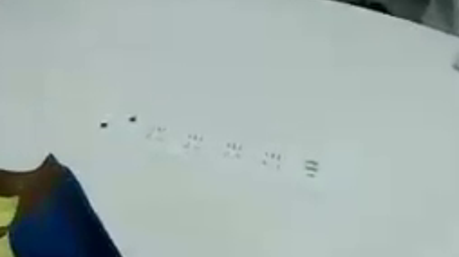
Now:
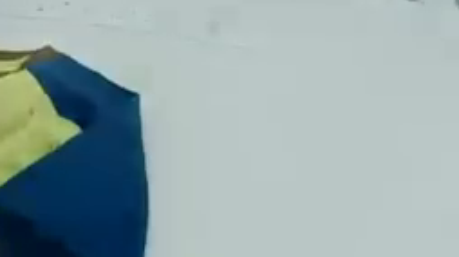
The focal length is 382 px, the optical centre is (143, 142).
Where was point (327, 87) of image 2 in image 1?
[418, 250]
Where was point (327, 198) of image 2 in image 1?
out of view
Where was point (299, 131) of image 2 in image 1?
out of view
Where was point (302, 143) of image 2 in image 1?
out of view
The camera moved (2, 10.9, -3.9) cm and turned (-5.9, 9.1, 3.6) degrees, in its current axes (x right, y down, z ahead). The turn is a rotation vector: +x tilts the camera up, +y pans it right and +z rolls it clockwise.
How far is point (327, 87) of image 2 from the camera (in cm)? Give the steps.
In image 1: (418, 250)
Lens distortion: too large to triangulate
Depth by eye ≈ 35.3 cm
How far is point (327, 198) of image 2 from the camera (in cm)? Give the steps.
In image 1: out of view, so can't triangulate
Depth by eye ≈ 25.9 cm
